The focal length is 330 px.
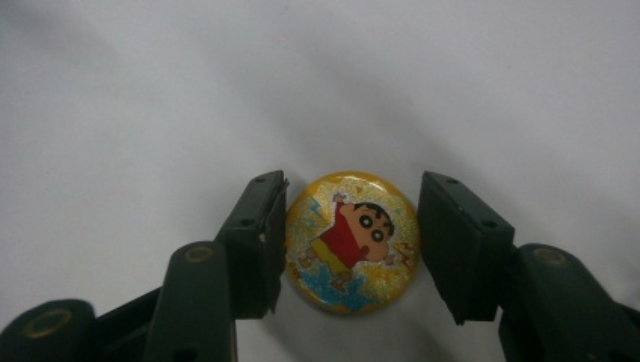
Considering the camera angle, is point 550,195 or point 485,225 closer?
point 485,225

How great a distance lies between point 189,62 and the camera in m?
0.125

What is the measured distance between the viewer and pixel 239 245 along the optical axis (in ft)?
0.224

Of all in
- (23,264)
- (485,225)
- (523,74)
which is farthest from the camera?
(523,74)

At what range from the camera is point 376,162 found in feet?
0.386

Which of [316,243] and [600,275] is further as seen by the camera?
[600,275]

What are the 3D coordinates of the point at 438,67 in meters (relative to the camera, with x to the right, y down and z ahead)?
(0.047, -0.045, 0.127)

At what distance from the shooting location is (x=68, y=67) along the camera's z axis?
123mm

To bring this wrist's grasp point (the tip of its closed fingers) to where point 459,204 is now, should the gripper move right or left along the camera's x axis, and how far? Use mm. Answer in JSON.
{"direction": "right", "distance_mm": 24}

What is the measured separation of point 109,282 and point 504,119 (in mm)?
150

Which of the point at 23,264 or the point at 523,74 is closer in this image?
the point at 23,264

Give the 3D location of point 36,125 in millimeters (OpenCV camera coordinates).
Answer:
(-102, -20, 117)

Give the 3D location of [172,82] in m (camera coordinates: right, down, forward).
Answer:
(-0.055, -0.038, 0.123)

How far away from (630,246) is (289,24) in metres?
0.148

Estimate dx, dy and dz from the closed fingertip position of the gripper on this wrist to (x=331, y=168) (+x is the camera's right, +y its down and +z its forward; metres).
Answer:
(-0.005, -0.013, 0.004)

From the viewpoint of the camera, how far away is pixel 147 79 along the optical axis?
123 millimetres

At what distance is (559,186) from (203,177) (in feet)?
0.419

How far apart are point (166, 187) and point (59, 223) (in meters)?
0.037

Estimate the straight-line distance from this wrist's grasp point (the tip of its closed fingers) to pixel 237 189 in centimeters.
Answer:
3.8

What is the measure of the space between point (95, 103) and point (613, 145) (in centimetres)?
19.3

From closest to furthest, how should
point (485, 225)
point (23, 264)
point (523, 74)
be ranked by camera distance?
point (485, 225) < point (23, 264) < point (523, 74)

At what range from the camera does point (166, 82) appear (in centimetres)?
12.3

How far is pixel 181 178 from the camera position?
0.376 feet

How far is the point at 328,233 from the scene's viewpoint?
86 millimetres

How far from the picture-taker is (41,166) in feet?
0.374

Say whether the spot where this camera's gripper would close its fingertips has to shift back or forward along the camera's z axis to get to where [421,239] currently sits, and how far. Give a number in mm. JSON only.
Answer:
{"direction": "back", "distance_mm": 21}
